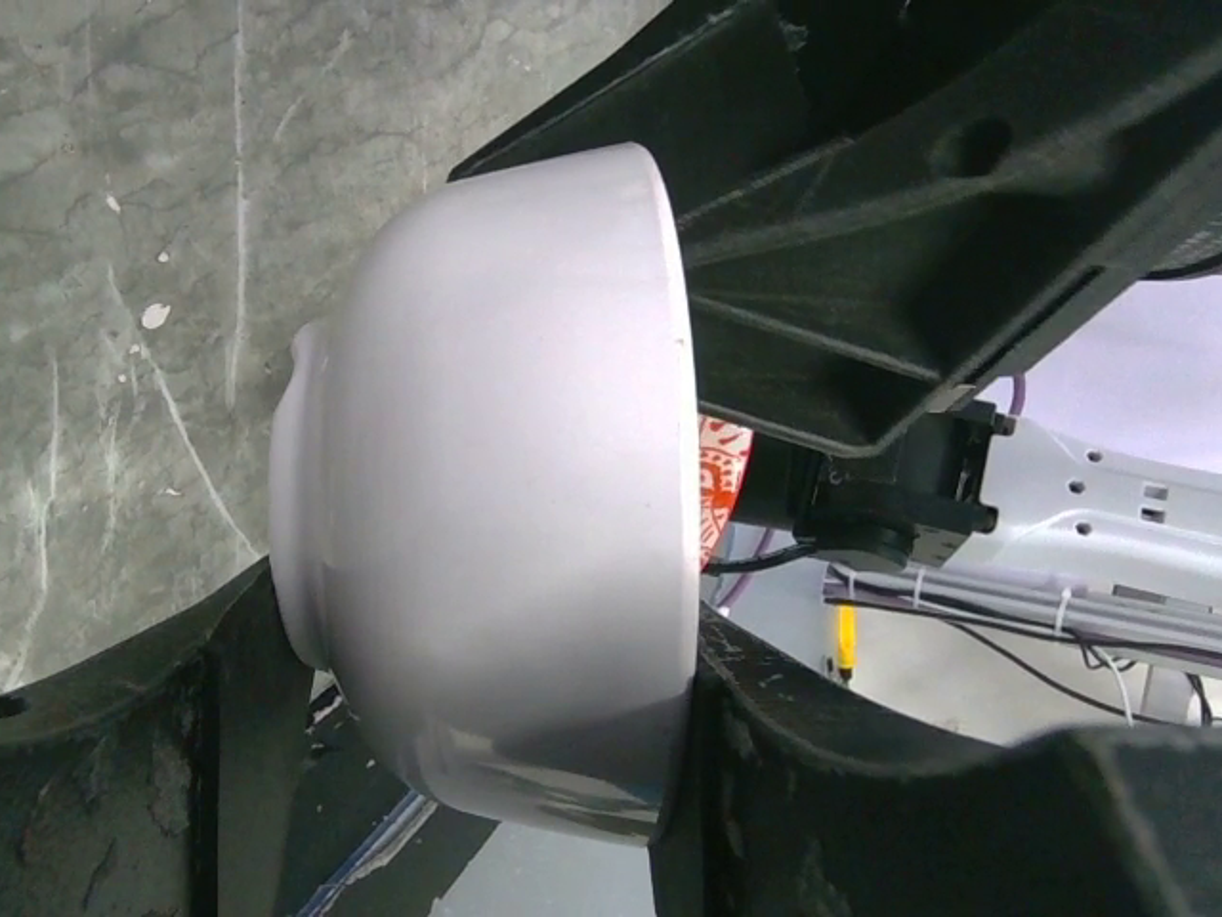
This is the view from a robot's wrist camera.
distance camera the white bowl
(in millimetres)

around 89 mm

The white bowl — how long is it (millimetres)?

around 81 mm

